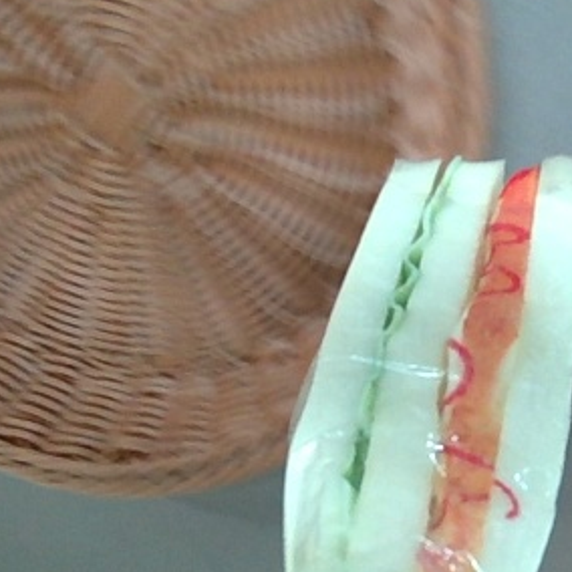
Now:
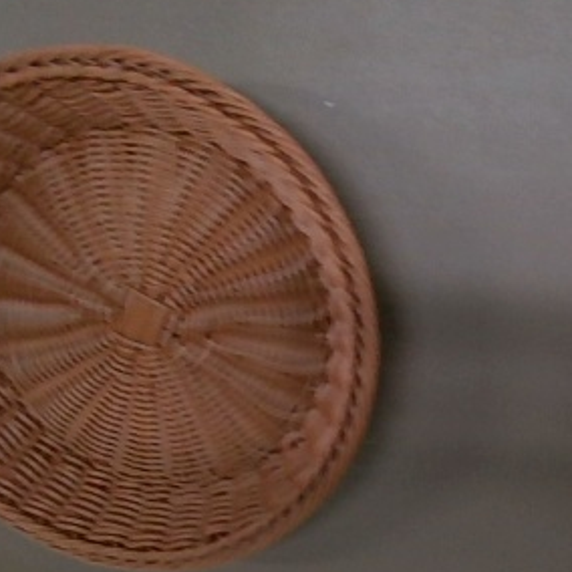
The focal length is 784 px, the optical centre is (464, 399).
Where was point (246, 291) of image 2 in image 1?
[280, 113]
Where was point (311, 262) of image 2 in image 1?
[386, 103]
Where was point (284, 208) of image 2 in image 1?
[376, 7]
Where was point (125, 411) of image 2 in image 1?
[47, 235]
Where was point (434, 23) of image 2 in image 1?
out of view
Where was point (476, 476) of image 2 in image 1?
hidden
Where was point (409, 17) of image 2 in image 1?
out of view
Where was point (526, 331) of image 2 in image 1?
out of view
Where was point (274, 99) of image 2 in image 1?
out of view
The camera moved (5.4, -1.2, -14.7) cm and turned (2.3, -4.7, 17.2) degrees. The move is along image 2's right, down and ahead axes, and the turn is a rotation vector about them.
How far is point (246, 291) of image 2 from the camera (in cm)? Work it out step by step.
Same point in image 1: (280, 113)
Lens distortion: small
Corrected for the turn = (280, 113) rotated by (-2.3, 4.7, -17.2) degrees = (279, 208)
Disparity in y = 208 - 291 = -83 px
Pixels from centre = 208 - 399 = -191 px
Depth = (focal length * move down - pixels from centre * move ahead) / disparity = (784 * (-1.2) - (-191) * (-14.7)) / (-83) = (-940.8 - 2807.7) / (-83) = -3748.5 / (-83) = 45.2 cm
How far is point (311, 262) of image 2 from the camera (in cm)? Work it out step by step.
Same point in image 1: (386, 103)
Lens distortion: small
Corrected for the turn = (386, 103) rotated by (-2.3, 4.7, -17.2) degrees = (373, 166)
Disparity in y = 166 - 262 = -96 px
Pixels from centre = 166 - 399 = -233 px
Depth = (focal length * move down - pixels from centre * move ahead) / disparity = (784 * (-1.2) - (-233) * (-14.7)) / (-96) = (-940.8 - 3425.1) / (-96) = -4365.9 / (-96) = 45.5 cm
